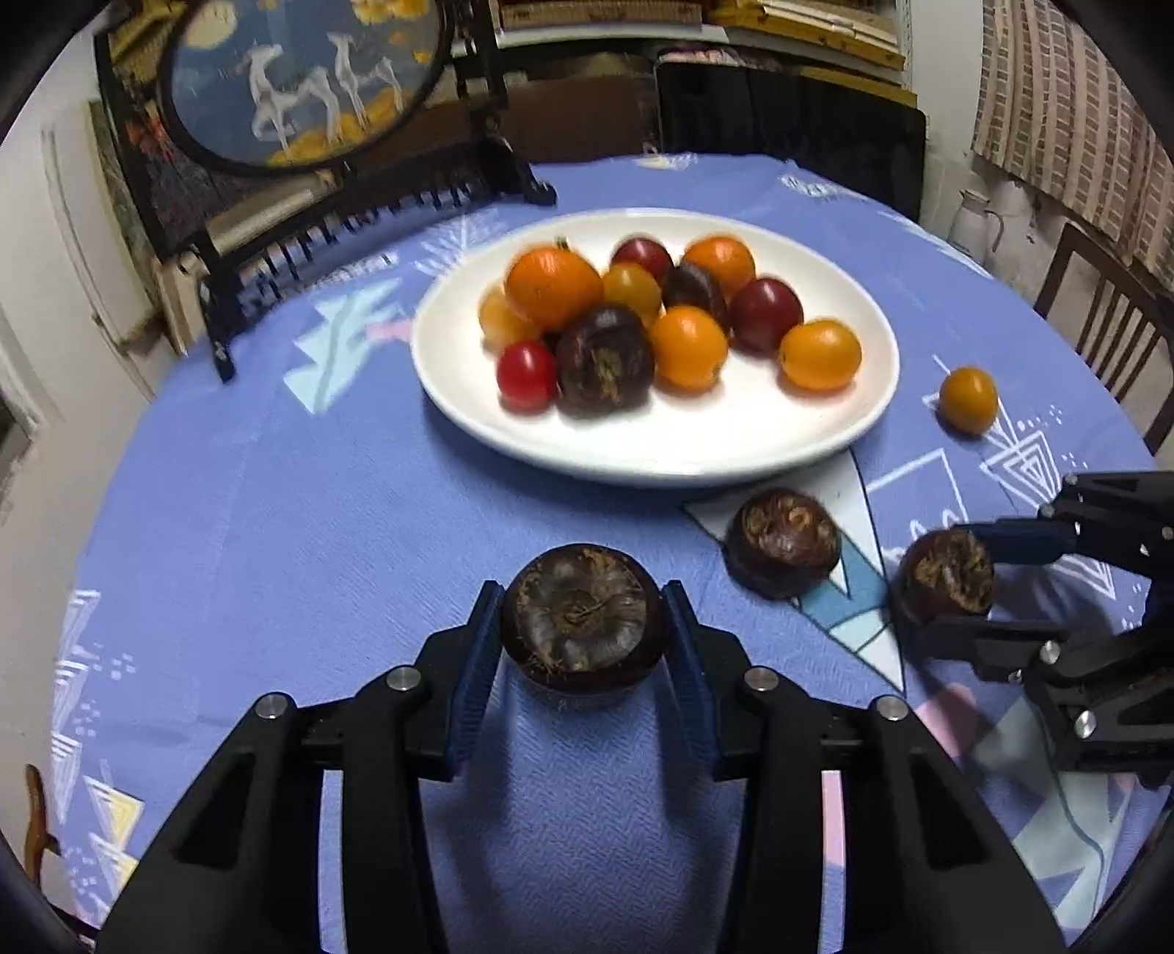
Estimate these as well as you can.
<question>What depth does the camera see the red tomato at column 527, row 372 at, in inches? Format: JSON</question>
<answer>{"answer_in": 7.3}</answer>
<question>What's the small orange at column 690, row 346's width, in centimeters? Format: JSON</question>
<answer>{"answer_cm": 3.6}</answer>
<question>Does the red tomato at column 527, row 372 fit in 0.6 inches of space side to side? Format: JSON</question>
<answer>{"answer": false}</answer>
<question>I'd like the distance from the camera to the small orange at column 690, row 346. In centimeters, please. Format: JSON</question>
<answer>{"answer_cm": 18.3}</answer>
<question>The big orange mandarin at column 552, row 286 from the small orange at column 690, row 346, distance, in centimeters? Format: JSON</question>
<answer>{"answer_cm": 6.4}</answer>
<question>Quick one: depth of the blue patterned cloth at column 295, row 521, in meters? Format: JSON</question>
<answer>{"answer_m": 0.186}</answer>
